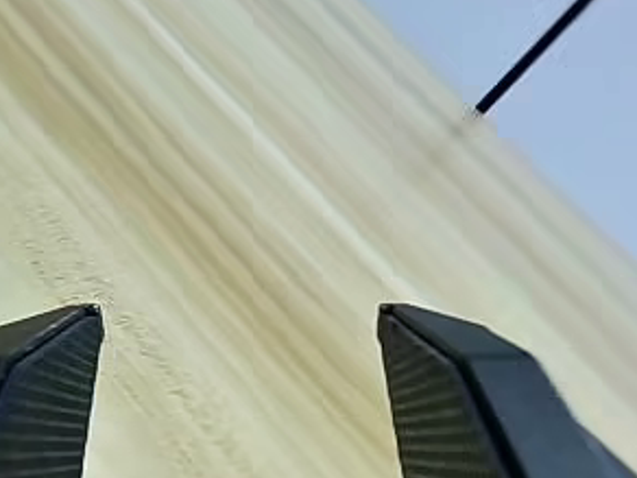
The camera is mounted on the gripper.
Question: Is the spot at [367, 263] more in the foreground than the spot at [310, 385]?
Answer: No.

Question: what is distance of the spot at [278, 212] to the camera
Tell me briefly.
Answer: The camera is 276 millimetres from the spot at [278, 212].

Question: What's the camera's distance to the spot at [313, 162]? Tell me briefly.
Answer: About 342 millimetres.

